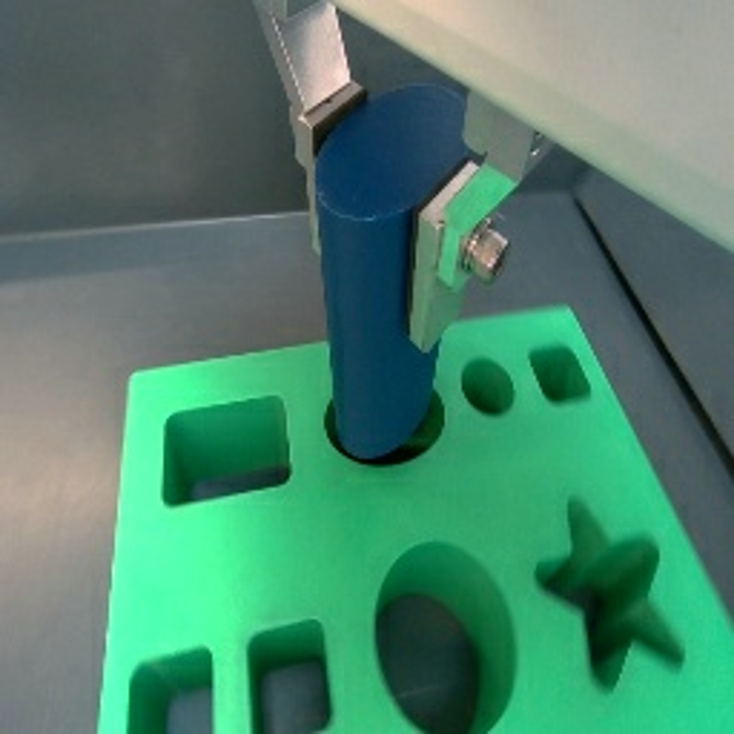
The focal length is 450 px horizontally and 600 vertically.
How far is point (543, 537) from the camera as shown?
0.182 meters

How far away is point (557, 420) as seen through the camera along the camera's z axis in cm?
21.0

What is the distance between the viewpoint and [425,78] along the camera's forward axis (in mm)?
319

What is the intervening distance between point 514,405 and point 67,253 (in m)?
0.300

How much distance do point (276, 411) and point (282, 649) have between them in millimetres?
77

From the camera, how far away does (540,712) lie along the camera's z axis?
15.2 centimetres

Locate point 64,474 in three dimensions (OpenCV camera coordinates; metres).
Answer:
(-0.154, 0.042, 0.231)

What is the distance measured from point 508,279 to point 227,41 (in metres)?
0.223

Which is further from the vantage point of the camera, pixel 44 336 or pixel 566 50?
pixel 44 336

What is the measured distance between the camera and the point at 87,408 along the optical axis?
25.1cm

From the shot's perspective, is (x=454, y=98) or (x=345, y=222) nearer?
(x=345, y=222)

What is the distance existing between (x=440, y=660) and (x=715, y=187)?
0.184 meters

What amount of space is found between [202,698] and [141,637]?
0.126 feet

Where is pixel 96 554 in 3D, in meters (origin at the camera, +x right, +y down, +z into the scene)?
(-0.127, 0.068, 0.214)

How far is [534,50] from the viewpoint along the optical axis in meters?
0.071

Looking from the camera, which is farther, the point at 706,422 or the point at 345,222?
the point at 706,422

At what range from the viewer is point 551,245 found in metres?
0.349

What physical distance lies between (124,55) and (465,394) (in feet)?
0.823

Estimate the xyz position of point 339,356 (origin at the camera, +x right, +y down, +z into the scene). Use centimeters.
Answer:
(-0.6, -0.2, 15.2)

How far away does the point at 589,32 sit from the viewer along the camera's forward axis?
0.065m

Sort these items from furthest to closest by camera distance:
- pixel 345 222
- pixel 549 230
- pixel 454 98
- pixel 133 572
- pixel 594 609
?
pixel 549 230 → pixel 594 609 → pixel 133 572 → pixel 454 98 → pixel 345 222

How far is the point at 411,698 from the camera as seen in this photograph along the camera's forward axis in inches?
7.64

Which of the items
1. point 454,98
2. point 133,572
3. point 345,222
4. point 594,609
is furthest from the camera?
point 594,609
